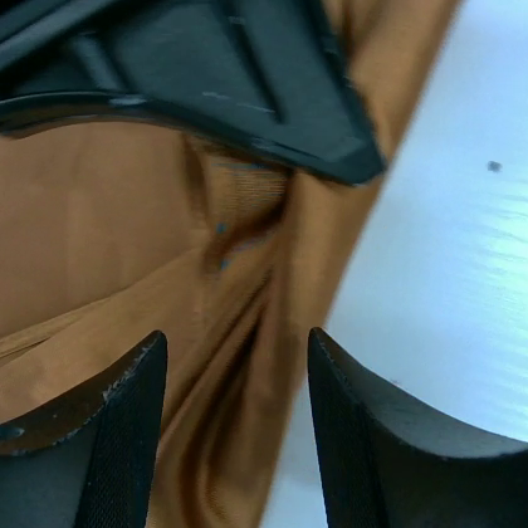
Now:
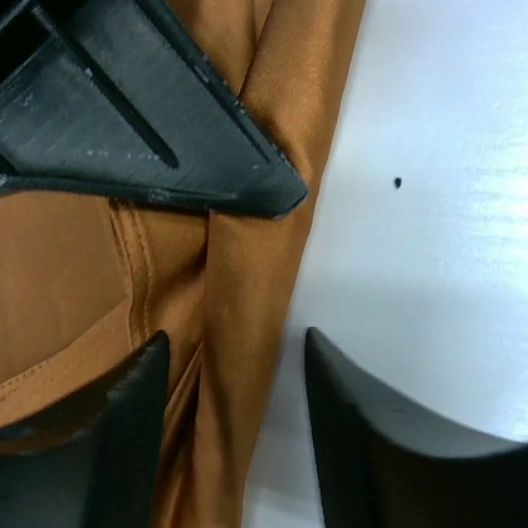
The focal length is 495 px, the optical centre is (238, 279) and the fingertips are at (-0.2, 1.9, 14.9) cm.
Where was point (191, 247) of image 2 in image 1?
[267, 203]
